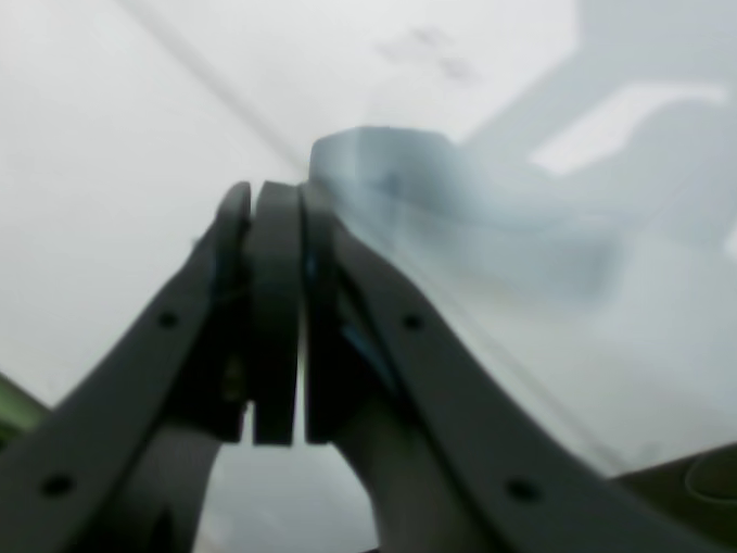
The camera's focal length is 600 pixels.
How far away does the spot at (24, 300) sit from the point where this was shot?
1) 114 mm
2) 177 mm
2

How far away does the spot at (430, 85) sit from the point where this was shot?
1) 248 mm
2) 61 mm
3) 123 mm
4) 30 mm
3

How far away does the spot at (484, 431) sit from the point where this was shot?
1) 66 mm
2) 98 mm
1

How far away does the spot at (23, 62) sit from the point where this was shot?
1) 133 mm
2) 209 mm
1

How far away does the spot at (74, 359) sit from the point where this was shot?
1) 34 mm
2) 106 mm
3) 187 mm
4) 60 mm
3

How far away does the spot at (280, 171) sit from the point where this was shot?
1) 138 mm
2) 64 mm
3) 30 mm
1

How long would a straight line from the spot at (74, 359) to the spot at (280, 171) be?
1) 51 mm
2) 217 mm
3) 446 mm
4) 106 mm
4

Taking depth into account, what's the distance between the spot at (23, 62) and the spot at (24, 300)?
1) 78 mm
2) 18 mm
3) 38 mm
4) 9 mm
1

